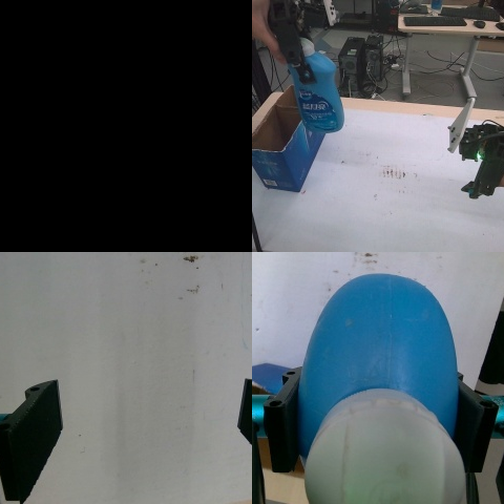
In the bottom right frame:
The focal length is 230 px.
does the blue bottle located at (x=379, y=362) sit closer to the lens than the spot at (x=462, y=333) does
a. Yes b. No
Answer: a. Yes
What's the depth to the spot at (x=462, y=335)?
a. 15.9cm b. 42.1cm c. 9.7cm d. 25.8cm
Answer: b. 42.1cm
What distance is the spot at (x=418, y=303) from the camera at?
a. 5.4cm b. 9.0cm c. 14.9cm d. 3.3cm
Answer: b. 9.0cm
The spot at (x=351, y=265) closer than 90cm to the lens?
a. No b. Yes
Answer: b. Yes
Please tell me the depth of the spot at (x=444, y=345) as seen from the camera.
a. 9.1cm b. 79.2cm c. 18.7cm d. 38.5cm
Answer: a. 9.1cm
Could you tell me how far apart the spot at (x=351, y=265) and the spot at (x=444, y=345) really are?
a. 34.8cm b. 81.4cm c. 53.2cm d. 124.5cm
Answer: a. 34.8cm
